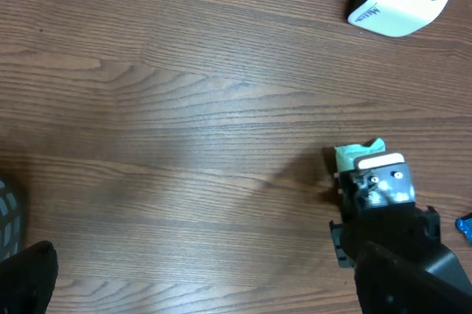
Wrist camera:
The side-to-side move that centers the gripper on the white barcode scanner is 23.2 cm right.
Looking down the gripper's axis, the fingertips are behind the white barcode scanner by 31.0 cm.
In the eye-in-hand camera, the up/down gap between the gripper's aim and the white barcode scanner is 7.5 cm up.
